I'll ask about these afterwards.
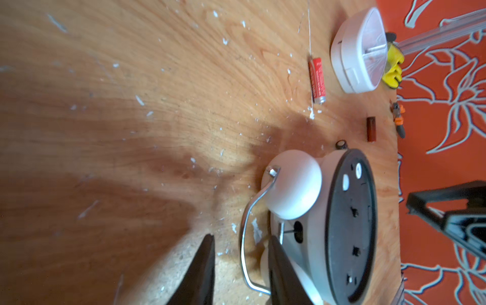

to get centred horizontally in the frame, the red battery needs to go left.
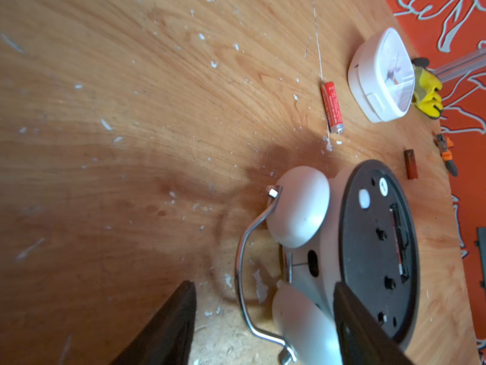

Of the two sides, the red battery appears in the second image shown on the right.
